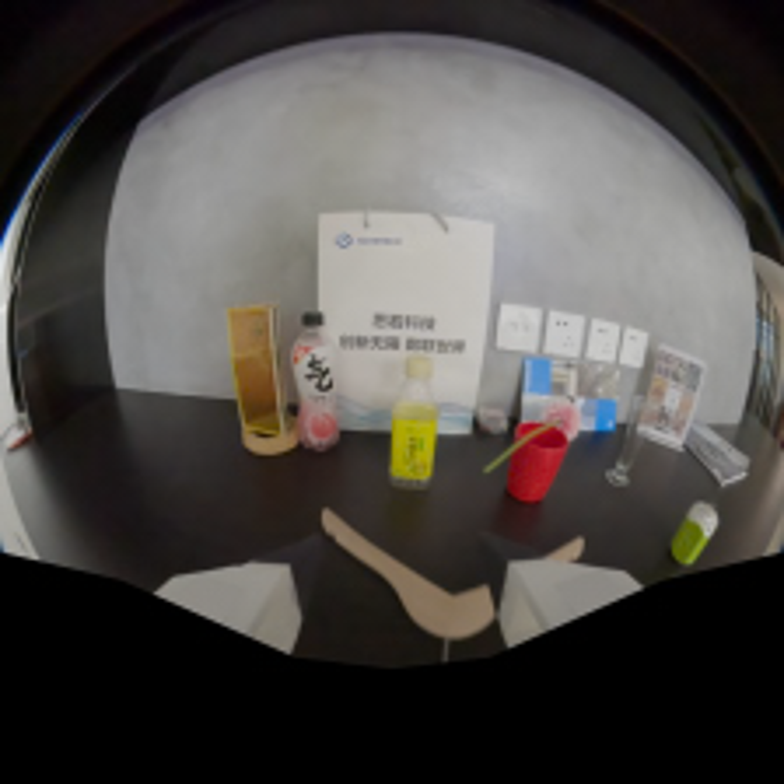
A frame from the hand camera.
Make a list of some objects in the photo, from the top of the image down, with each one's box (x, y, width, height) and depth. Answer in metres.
- white paper bag: [318, 214, 176, 220], 0.413 m
- white wall socket: [497, 304, 45, 50], 0.516 m
- white wall socket: [542, 312, 42, 45], 0.512 m
- pink drink bottle: [290, 312, 50, 140], 0.397 m
- white wall socket: [584, 318, 36, 46], 0.510 m
- white wall socket: [620, 326, 28, 42], 0.503 m
- yellow drink bottle: [388, 357, 50, 133], 0.347 m
- blue and white box: [522, 357, 98, 73], 0.540 m
- clear glass vase: [606, 396, 42, 90], 0.354 m
- pink flower: [542, 399, 39, 42], 0.375 m
- red plastic cup: [508, 424, 59, 80], 0.336 m
- wooden spatula: [322, 508, 175, 132], 0.212 m

